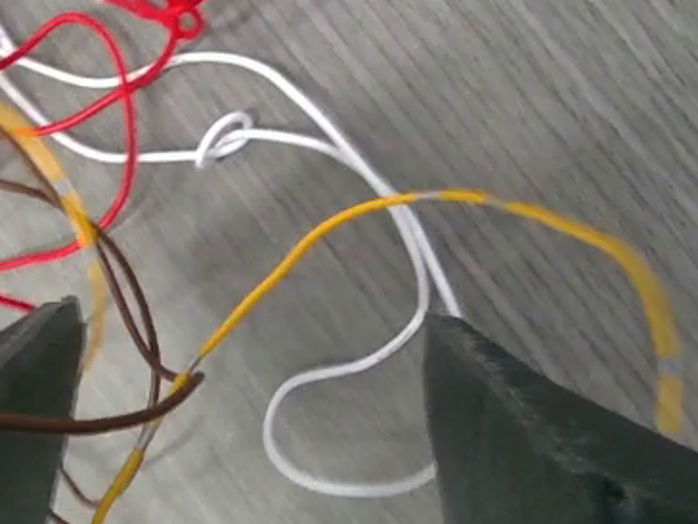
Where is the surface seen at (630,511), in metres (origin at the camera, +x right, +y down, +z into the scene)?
(0.021, 0.019, 0.065)

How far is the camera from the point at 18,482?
4.02 inches

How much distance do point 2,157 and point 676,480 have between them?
0.519 ft

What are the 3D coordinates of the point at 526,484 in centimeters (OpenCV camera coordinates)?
(1.8, 2.3, 8.7)

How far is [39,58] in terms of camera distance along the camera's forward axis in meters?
0.175

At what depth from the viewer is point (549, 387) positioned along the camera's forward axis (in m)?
0.109

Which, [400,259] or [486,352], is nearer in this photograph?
[486,352]

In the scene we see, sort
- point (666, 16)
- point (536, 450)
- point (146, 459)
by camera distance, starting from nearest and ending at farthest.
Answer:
1. point (536, 450)
2. point (666, 16)
3. point (146, 459)

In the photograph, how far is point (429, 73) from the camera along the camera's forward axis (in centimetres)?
15.4

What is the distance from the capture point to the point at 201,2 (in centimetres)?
16.3

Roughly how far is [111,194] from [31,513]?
0.278 feet

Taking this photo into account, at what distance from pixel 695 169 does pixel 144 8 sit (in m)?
0.108

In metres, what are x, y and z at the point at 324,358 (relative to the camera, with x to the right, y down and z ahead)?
(-0.006, 0.020, 0.173)

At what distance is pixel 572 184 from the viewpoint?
15.2 cm

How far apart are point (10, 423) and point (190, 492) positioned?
0.097 meters

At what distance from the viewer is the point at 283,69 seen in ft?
0.529

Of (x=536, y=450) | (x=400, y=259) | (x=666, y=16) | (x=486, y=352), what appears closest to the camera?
(x=536, y=450)

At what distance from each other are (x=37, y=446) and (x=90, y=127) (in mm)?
85

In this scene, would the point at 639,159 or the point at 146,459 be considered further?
the point at 146,459

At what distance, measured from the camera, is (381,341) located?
0.169 meters

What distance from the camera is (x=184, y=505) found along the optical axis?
0.626 ft

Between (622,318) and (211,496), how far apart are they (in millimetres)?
97

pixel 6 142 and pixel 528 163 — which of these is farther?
pixel 6 142
